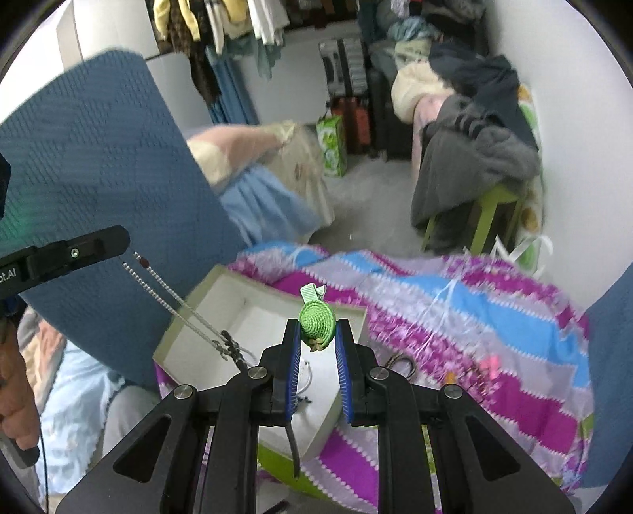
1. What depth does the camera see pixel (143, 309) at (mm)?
around 295 mm
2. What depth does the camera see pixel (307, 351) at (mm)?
around 348 mm
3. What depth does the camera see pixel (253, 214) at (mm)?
around 509 mm
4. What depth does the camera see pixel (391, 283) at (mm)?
around 385 mm
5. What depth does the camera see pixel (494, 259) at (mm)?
around 412 mm
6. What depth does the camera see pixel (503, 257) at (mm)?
around 510 mm
